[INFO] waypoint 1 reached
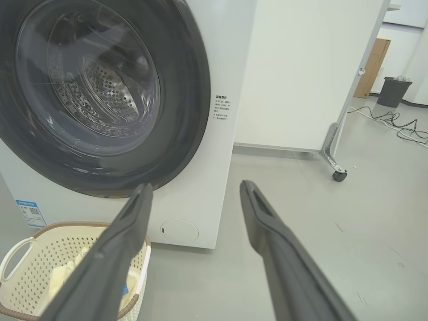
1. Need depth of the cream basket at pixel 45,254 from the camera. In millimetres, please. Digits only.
508
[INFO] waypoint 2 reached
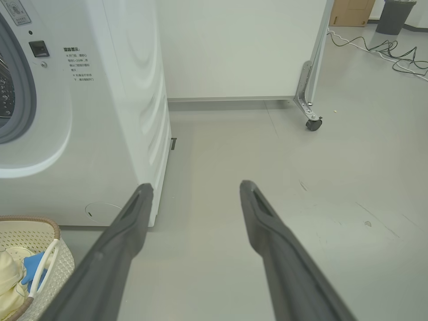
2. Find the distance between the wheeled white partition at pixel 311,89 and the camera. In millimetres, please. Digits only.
1042
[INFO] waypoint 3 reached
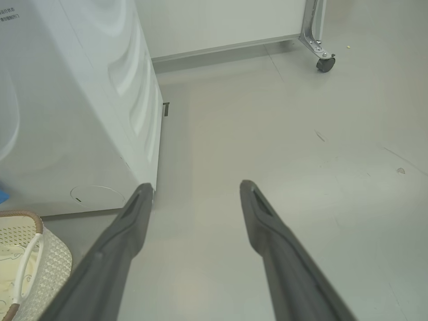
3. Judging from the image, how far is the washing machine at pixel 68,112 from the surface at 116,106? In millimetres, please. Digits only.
87
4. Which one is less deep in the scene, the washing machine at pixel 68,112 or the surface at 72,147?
washing machine at pixel 68,112
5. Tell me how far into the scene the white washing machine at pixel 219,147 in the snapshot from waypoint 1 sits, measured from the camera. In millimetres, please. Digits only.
475
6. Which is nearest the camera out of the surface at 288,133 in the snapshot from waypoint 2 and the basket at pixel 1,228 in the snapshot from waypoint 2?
basket at pixel 1,228 in the snapshot from waypoint 2
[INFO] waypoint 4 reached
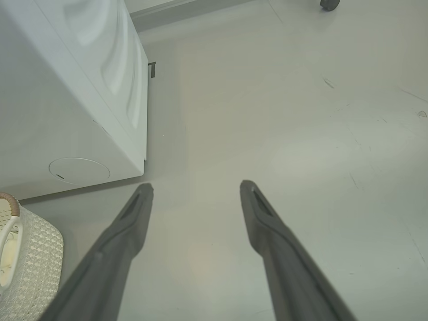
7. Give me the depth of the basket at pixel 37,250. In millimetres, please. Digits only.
339
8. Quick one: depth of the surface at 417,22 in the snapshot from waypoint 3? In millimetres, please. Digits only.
1020
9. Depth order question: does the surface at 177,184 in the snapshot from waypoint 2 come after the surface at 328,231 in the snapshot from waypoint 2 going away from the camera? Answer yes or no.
Yes.
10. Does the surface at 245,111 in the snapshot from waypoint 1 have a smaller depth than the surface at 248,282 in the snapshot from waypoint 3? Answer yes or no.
No.
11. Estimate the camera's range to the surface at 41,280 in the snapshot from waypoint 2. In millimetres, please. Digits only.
400
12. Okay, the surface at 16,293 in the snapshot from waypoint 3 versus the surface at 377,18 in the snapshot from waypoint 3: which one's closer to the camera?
surface at 16,293 in the snapshot from waypoint 3
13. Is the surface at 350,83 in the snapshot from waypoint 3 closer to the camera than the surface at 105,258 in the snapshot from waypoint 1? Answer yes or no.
No.
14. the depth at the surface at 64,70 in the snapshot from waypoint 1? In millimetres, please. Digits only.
428
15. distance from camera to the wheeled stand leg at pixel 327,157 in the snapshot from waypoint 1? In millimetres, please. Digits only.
1182
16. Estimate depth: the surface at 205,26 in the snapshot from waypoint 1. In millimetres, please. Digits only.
361
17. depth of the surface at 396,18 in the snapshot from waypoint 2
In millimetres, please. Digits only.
2164
